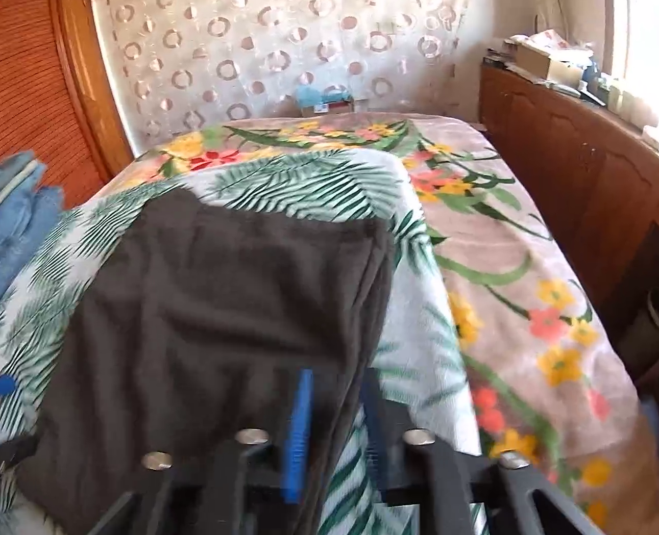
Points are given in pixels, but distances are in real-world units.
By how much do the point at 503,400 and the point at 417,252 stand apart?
31.7cm

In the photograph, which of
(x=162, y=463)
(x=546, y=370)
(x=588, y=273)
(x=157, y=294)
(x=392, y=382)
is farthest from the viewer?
(x=588, y=273)

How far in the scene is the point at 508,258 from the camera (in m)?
0.576

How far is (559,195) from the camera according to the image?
1.102 metres

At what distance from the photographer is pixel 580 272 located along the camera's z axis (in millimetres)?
1011

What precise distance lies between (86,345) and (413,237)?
232 mm

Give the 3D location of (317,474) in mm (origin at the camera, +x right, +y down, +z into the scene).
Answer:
(-5, 79, 102)

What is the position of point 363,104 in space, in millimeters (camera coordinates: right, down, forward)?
(205, -1027, 1796)

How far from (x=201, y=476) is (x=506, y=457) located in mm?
81

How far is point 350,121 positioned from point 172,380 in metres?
1.313

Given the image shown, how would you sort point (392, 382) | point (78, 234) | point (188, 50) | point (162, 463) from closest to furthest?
point (162, 463), point (392, 382), point (78, 234), point (188, 50)

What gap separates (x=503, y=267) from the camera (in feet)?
1.841

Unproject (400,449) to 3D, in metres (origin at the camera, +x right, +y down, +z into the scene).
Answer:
(0.019, 0.048, 0.072)

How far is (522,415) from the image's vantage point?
347 millimetres

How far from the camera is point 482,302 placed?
50.5cm

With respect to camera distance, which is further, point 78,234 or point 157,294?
point 78,234

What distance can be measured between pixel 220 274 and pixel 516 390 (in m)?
0.423

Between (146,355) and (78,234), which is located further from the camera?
(78,234)

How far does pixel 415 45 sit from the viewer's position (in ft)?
4.967

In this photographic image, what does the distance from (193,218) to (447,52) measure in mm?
2004

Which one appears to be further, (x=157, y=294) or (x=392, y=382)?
(x=157, y=294)

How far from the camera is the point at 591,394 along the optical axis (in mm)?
339

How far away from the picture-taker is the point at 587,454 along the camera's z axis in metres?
0.274
